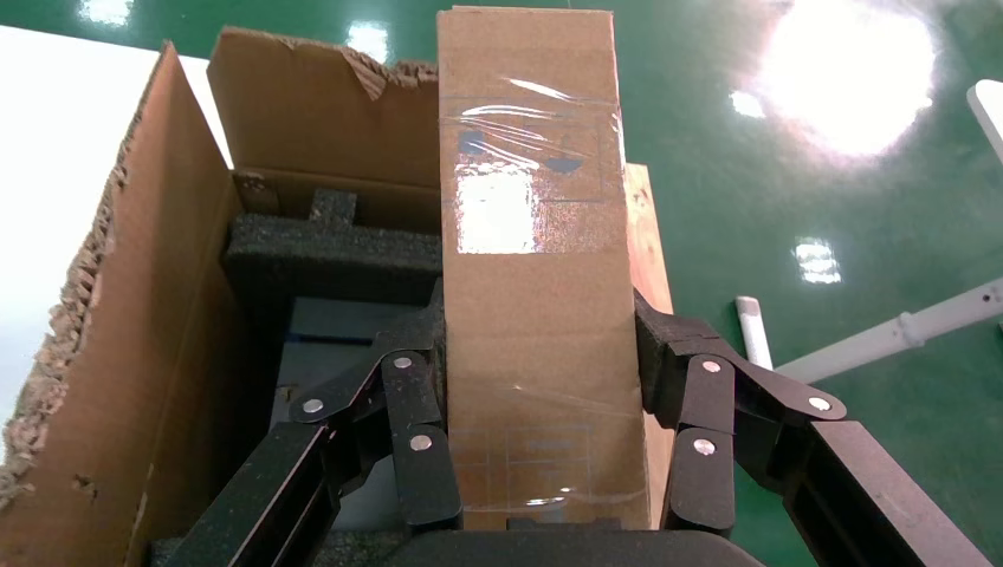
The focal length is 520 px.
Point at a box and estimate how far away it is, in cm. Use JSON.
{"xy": [541, 353], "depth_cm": 14.0}
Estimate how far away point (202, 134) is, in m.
0.40
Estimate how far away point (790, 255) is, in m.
1.52
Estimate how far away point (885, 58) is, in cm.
203.7
